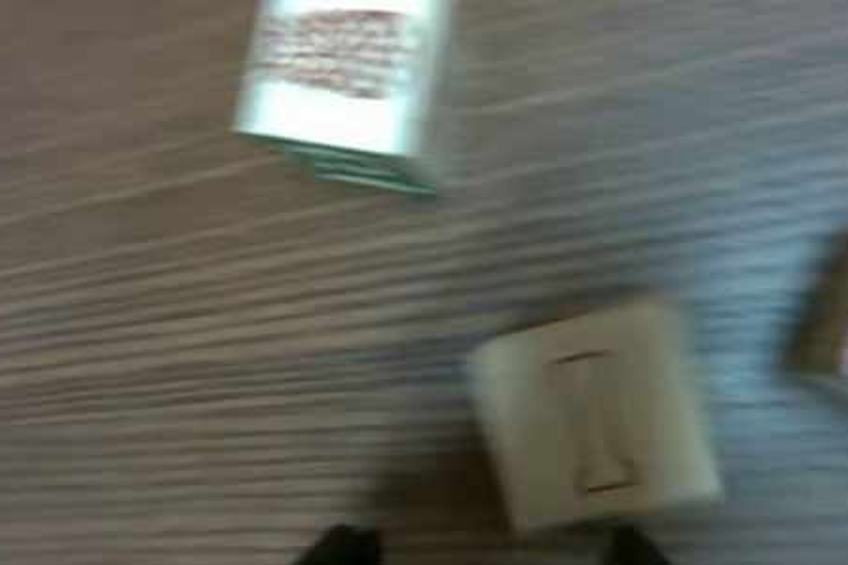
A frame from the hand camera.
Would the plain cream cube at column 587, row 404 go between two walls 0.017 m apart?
no
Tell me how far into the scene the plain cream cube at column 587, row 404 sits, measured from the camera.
I'd estimate 9.1 cm.
